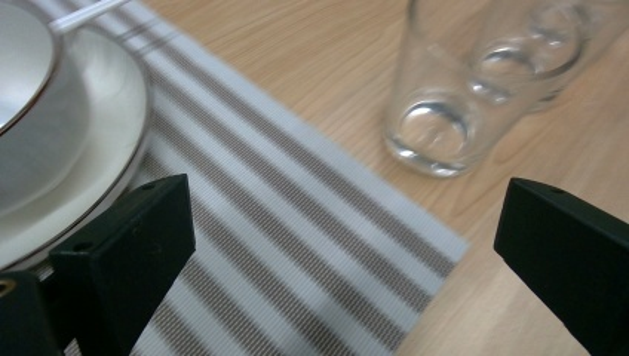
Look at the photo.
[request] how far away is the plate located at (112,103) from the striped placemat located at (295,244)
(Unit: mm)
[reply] 146
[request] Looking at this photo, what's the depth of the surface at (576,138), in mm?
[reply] 211
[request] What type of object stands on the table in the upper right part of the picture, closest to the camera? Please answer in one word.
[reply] Glass
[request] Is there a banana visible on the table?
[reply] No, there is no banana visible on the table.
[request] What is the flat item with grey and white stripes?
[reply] A striped placemat
